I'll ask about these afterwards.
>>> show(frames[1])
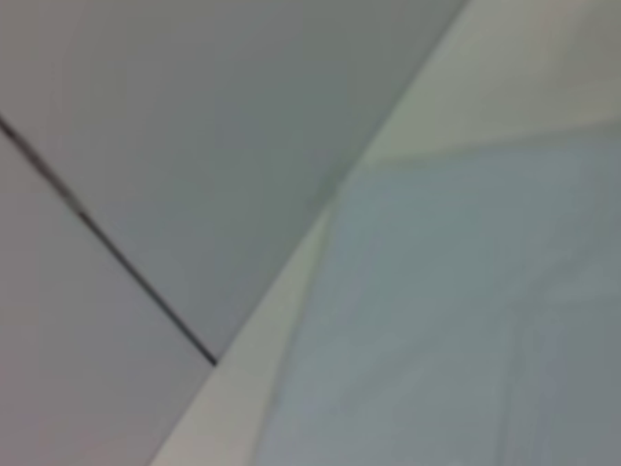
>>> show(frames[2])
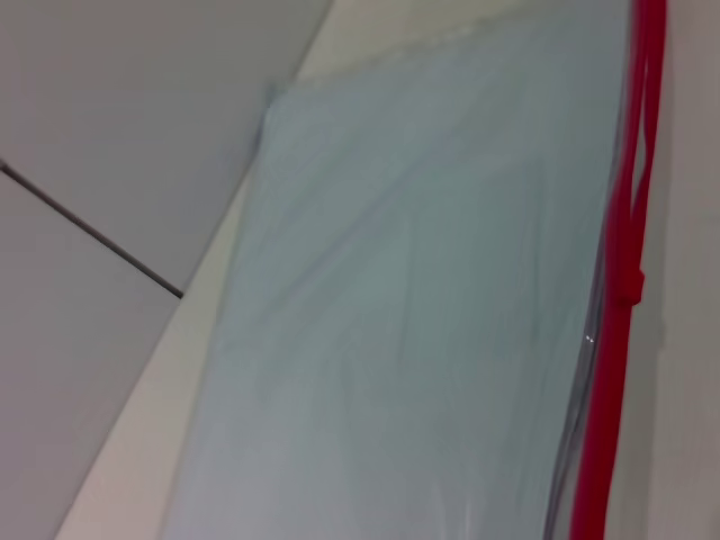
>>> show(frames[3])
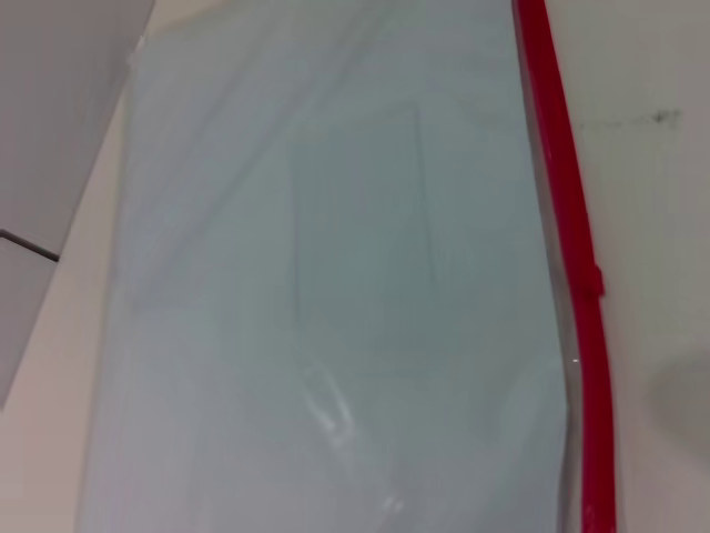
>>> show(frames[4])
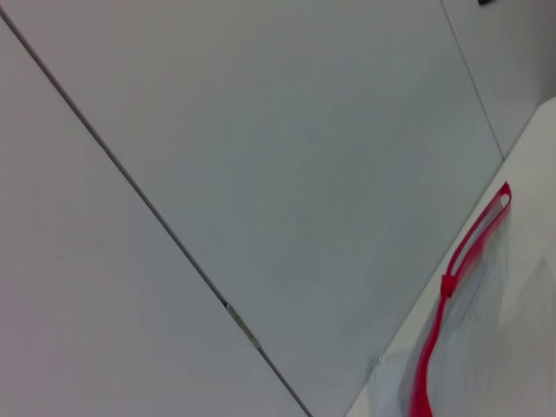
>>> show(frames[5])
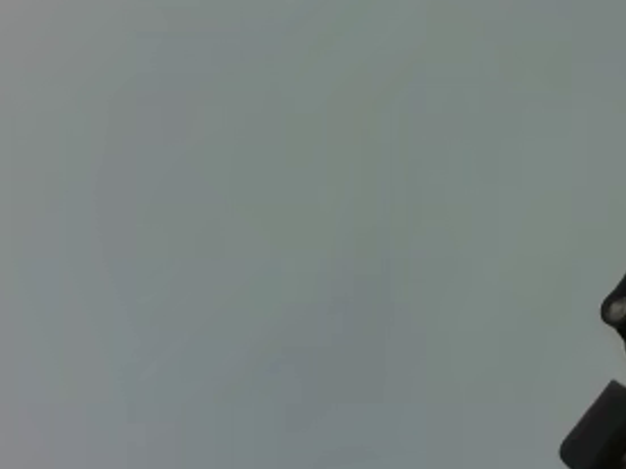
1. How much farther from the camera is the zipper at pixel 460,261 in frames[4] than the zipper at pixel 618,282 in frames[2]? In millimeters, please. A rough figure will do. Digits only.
282
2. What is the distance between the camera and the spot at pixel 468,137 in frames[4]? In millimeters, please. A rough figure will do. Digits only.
589
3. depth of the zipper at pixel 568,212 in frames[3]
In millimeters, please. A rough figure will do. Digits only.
241
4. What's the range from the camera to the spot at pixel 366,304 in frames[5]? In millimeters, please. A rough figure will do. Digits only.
483
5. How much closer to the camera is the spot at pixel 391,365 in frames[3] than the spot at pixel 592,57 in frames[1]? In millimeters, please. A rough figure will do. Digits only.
195
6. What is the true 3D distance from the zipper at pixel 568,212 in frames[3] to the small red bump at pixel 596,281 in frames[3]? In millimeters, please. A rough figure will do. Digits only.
28
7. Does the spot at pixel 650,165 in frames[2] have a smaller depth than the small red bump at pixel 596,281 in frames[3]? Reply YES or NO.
NO
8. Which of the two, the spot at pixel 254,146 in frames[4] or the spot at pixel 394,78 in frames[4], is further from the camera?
spot at pixel 394,78 in frames[4]
